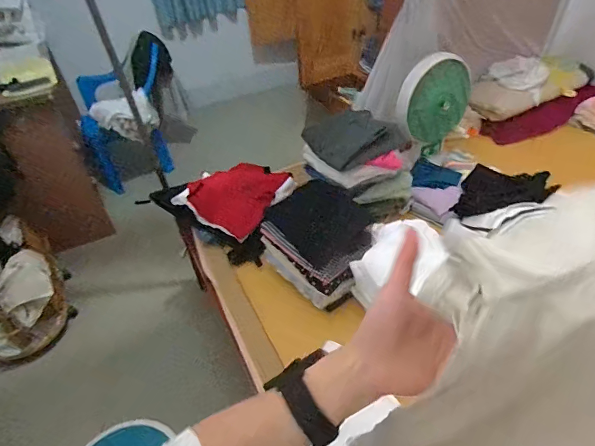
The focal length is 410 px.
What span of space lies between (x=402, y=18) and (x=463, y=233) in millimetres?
1219

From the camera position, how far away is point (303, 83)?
2.435 meters

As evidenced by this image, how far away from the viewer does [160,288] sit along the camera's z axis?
1751 mm

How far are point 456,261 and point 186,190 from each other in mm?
1201

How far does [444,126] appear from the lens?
1.462 m

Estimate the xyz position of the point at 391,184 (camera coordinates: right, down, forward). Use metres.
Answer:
(0.295, -0.120, 1.286)

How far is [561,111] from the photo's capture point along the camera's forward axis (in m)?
1.629

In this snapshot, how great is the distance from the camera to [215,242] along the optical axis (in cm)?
129.3

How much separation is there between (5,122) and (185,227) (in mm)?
728

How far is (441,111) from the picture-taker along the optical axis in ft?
4.670

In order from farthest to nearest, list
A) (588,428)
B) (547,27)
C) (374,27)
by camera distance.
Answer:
(374,27)
(547,27)
(588,428)

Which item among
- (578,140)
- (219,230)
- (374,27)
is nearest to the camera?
(219,230)

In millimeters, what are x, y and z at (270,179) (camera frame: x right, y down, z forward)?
(-94, -152, 1480)

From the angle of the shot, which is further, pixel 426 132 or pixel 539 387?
pixel 426 132

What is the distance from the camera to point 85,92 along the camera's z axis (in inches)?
90.41

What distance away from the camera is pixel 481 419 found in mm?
287

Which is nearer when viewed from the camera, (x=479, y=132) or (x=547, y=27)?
(x=479, y=132)

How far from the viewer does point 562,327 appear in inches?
9.36

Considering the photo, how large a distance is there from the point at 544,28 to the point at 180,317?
203.6cm

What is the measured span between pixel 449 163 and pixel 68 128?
65.39 inches

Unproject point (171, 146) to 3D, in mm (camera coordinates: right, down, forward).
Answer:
(-784, -475, 2606)

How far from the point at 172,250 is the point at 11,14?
139.7cm

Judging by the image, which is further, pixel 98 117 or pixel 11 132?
pixel 98 117
